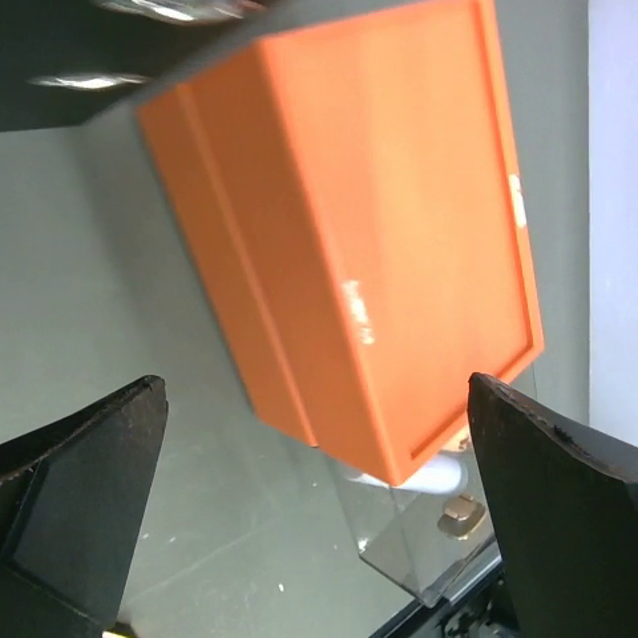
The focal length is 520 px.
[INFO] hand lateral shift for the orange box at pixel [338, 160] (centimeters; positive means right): 1.0
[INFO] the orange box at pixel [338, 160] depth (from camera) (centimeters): 23.3
